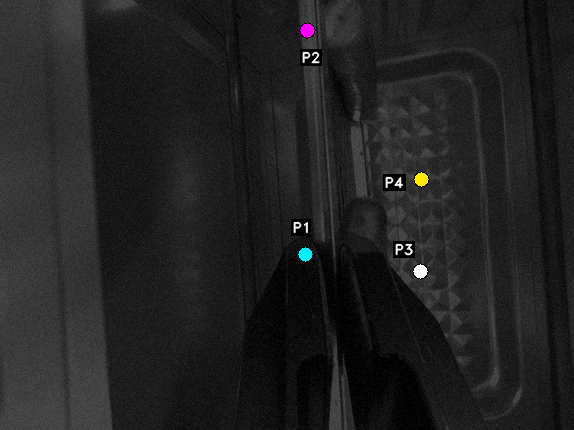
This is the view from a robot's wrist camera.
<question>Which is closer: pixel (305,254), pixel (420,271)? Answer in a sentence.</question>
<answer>Comparing pixel (305,254) with pixel (420,271), the nearer to the camera is pixel (305,254).</answer>
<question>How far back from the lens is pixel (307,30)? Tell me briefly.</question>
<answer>The depth at pixel (307,30) is 8.7 cm.</answer>
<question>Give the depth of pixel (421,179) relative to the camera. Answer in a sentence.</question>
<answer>In this image, the depth of pixel (421,179) is roughly 28.0 cm.</answer>
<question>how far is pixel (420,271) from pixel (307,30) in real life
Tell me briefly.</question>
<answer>The Euclidean distance from pixel (307,30) to pixel (420,271) measures 23.1 cm.</answer>
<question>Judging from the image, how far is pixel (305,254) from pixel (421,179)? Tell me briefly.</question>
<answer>From pixel (305,254) to pixel (421,179) it is 23.1 cm.</answer>
